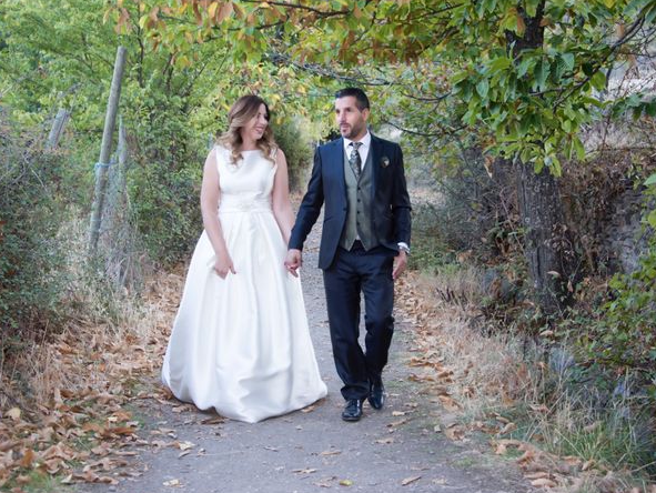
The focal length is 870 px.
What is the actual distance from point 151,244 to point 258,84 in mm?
2446

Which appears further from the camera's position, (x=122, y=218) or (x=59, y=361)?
(x=122, y=218)

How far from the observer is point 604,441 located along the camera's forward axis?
500 cm

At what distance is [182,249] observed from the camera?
1253 cm

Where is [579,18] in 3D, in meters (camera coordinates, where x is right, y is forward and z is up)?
(1.92, 6.62, 1.74)

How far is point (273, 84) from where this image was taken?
1081 cm

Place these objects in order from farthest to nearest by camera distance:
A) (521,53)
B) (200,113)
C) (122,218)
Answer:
1. (200,113)
2. (122,218)
3. (521,53)

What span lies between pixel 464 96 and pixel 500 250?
6213mm

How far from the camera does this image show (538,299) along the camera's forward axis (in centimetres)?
744

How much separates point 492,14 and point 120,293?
4708 millimetres

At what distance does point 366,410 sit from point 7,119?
10.6 ft

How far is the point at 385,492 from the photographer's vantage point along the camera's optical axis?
4627 millimetres

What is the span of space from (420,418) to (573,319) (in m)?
1.98

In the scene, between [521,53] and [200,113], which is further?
[200,113]

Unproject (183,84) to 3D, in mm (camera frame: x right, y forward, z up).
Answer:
(-2056, 12364, 2301)

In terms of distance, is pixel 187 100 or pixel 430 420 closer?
pixel 430 420

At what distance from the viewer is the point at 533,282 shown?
7570 mm

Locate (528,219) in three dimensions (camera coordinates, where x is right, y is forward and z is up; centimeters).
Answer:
(170, 739, 23)

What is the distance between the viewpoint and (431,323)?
9.57 m

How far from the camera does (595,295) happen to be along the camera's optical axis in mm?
7090

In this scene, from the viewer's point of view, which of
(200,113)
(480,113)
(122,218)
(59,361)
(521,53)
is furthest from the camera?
(200,113)

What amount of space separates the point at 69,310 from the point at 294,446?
10.4 ft

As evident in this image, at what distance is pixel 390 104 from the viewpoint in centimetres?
1046
